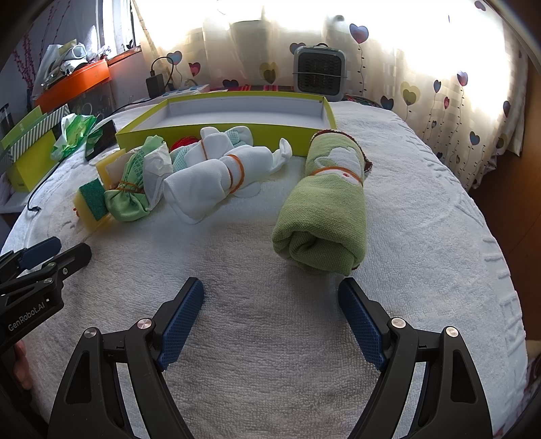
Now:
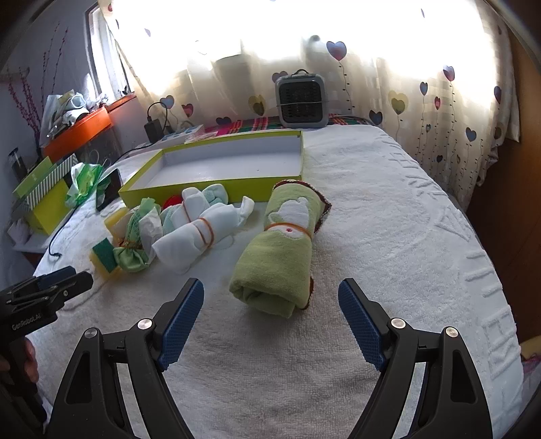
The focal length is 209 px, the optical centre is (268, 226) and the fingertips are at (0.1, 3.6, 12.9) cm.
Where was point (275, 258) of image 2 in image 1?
[338, 201]
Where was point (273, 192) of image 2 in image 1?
[315, 139]
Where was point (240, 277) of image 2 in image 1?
[298, 219]
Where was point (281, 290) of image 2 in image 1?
[348, 238]
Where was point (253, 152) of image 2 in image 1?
[270, 110]
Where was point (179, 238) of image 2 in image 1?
[203, 172]
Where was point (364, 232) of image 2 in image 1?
[397, 199]
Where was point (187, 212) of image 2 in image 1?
[206, 152]
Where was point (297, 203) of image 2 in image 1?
[347, 151]
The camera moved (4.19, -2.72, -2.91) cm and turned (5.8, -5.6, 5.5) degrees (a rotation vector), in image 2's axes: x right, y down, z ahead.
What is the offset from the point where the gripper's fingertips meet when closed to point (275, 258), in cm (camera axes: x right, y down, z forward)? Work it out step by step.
In image 1: (338, 201)
Lens distortion: small
Without the rotation = (338, 201) rotated by (-5.8, 5.6, -5.5) degrees = (359, 214)
Parallax in x = 359 - 275 = 84 px
Pixels from centre = 359 - 268 = 91 px
Depth = (focal length · move right - pixels from centre · move ahead) / parallax = (209 · 4.19 - 91 · (-2.91)) / 84 = (875.71 - (-264.81)) / 84 = 1140.52 / 84 = 13.6 cm
Right of the camera = (x - centre x) · depth / focal length = (275 - 268) · 13.6 / 209 = 0.5 cm
Down from the camera = (y - centre y) · depth / focal length = (258 - 226) · 13.6 / 209 = 2.1 cm
From the fingertips = (right, down, depth) - fingertips = (0.5, 2.1, 13.6) - (0.1, 3.6, 12.9) = (0.4, -1.5, 0.7) cm
Would closing now pinch that exact spot? maybe
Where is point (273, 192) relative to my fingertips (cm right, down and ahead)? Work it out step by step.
In image 1: (315, 139)
Lens distortion: small
Without the rotation = (315, 139) rotated by (-5.8, 5.6, -5.5) degrees = (327, 156)
Parallax in x = 327 - 273 = 54 px
Pixels from centre = 327 - 268 = 59 px
Depth = (focal length · move right - pixels from centre · move ahead) / parallax = (209 · 4.19 - 59 · (-2.91)) / 54 = (875.71 - (-171.69)) / 54 = 1047.4 / 54 = 19.4 cm
Right of the camera = (x - centre x) · depth / focal length = (273 - 268) · 19.4 / 209 = 0.5 cm
Down from the camera = (y - centre y) · depth / focal length = (192 - 226) · 19.4 / 209 = -3.2 cm
From the fingertips = (right, down, depth) - fingertips = (0.5, -3.2, 19.4) - (0.1, 3.6, 12.9) = (0.4, -6.8, 6.5) cm
Would closing now pinch that exact spot? no
